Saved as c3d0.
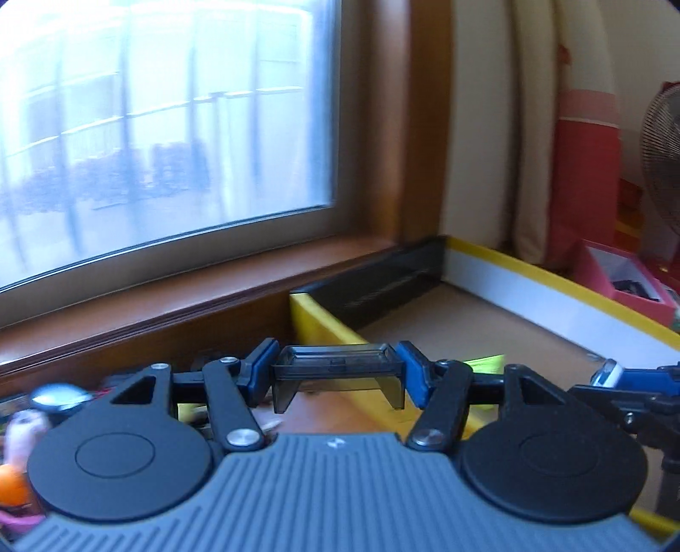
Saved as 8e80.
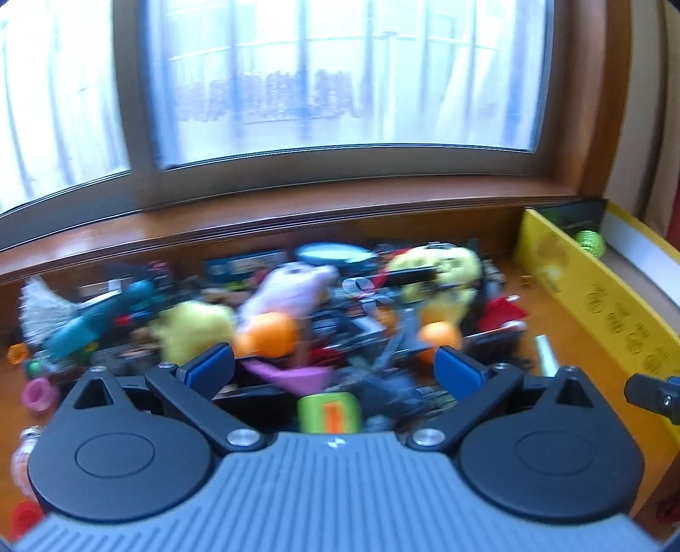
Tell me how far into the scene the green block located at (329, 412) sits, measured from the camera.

21.8 cm

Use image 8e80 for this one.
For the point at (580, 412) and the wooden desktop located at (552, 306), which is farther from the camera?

the wooden desktop located at (552, 306)

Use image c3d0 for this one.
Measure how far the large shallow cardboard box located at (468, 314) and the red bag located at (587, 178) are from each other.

45.1 cm

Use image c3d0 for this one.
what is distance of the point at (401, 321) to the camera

46.3 cm

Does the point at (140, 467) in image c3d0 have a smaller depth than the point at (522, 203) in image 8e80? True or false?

true

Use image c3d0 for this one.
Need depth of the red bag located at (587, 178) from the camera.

52.8 cm

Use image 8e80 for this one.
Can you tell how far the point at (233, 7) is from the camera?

28.5 cm

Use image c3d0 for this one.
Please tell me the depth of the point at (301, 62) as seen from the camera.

39.8 cm

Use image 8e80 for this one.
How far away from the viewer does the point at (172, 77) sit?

31.5 cm

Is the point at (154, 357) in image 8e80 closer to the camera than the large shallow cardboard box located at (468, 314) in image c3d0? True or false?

true

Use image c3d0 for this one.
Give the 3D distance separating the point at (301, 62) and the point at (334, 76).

5.4 cm

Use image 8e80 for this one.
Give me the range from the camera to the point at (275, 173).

41.0 cm

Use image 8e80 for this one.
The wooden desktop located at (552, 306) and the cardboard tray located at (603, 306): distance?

8.3 cm

